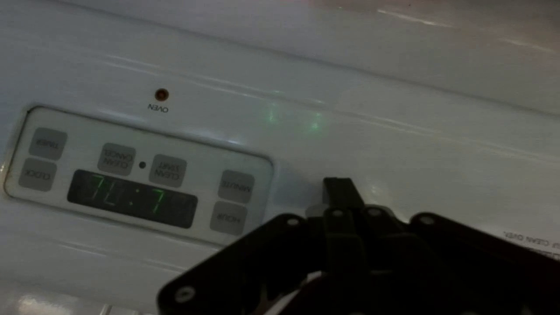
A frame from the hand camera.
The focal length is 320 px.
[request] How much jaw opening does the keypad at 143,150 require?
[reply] 2in
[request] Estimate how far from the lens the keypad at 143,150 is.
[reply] 7in
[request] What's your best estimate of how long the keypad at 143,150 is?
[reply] 6in
